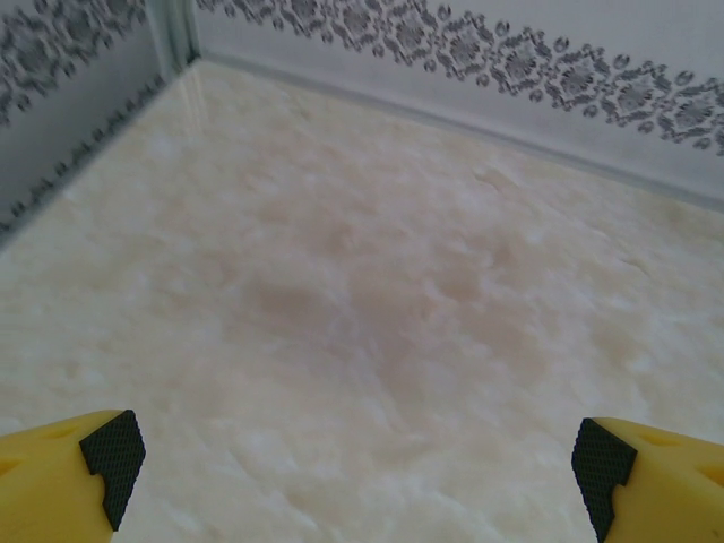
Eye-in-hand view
I want to know how far the spot at pixel <477, 449> is from the camera. [metres] A rough figure will do.
=> about 0.30 m
Camera-wise, the spot at pixel <286, 378> or the spot at pixel <432, 48>, which is closer?
=> the spot at pixel <286, 378>
Let me know the depth of the spot at pixel <574, 322>. [metres] A rough figure will do.
=> about 0.37 m
How far is it from the spot at pixel <477, 449> over to the spot at pixel <286, 378>? [metres] A rough figure will do.
=> about 0.14 m
I'm wondering how far the spot at pixel <265, 326> is from the spot at pixel <199, 122>. [metres] A rough figure will do.
=> about 0.25 m
